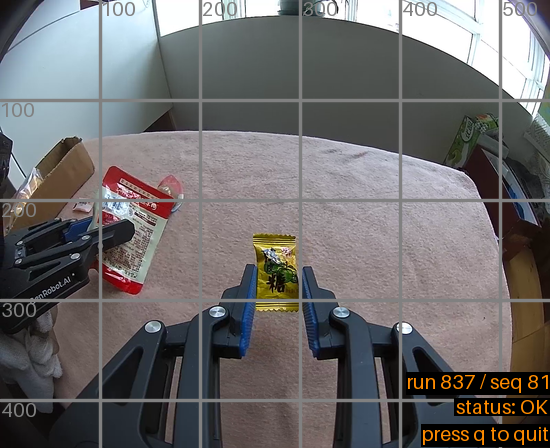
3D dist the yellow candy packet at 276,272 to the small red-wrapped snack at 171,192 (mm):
138
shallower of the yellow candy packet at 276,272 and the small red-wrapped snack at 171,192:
yellow candy packet
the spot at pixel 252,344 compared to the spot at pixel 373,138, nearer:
spot at pixel 252,344
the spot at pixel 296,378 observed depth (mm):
104
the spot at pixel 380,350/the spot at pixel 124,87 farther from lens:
spot at pixel 124,87
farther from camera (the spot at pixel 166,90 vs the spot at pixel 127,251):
spot at pixel 166,90
